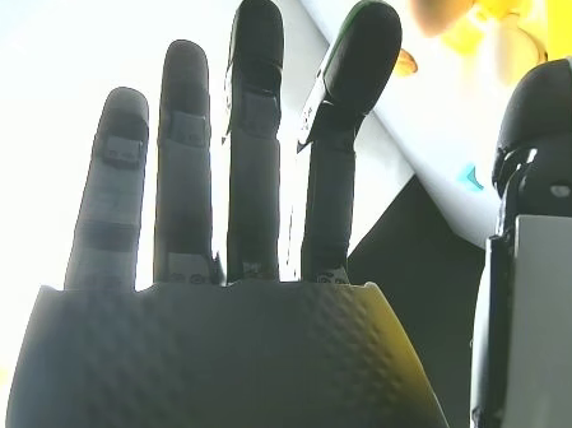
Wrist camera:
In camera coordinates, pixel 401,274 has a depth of 777 mm.
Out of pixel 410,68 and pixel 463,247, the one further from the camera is pixel 463,247.
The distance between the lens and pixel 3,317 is 421 mm.
